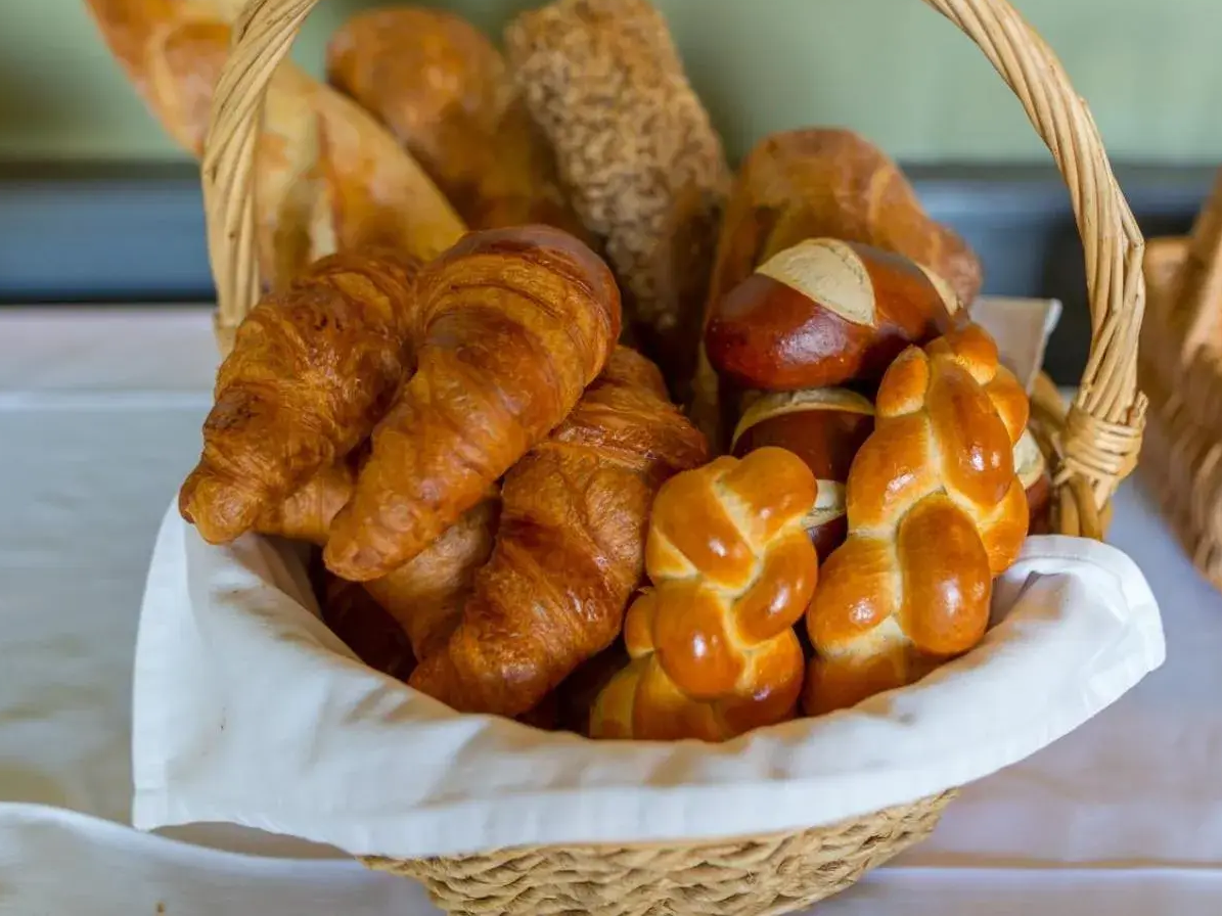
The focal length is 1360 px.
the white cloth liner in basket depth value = 353 mm
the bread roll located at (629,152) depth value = 558 mm
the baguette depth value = 572 mm
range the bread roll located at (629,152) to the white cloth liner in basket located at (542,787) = 285 mm
